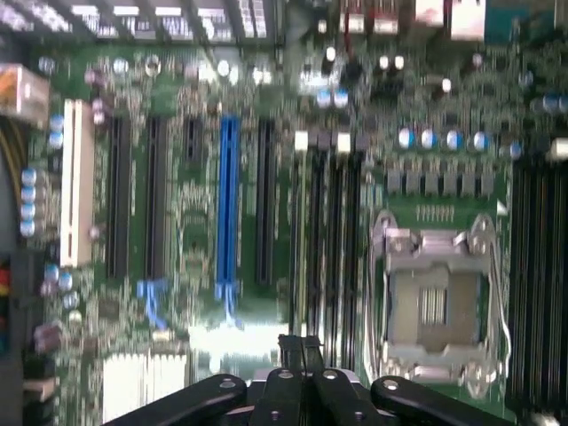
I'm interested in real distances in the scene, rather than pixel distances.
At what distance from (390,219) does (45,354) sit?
209 millimetres

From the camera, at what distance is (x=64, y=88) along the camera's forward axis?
0.641 ft

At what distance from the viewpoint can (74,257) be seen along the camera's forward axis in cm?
18.1

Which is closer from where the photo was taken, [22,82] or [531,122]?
[22,82]

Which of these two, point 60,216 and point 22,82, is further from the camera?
point 60,216

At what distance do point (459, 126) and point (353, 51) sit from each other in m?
0.07

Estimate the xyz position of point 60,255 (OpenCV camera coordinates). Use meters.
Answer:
(-0.117, 0.020, 0.182)

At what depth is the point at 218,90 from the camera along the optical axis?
19.6 cm

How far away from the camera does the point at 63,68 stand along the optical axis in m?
0.20

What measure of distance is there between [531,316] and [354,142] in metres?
0.14

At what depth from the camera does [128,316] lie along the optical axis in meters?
0.20

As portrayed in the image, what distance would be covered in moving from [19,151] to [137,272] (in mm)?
93

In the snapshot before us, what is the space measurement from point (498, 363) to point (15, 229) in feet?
0.92

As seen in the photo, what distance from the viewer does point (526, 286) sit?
0.641 ft

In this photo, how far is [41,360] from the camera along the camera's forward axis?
0.19 meters

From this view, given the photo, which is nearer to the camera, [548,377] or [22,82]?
[22,82]

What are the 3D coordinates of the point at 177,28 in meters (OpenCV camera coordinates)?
(-0.055, -0.098, 0.181)

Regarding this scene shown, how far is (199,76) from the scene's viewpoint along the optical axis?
0.644 feet

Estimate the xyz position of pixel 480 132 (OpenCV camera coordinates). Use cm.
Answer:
(11.2, -4.8, 19.7)

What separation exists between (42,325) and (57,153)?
0.315 feet

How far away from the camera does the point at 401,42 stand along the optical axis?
0.624 feet
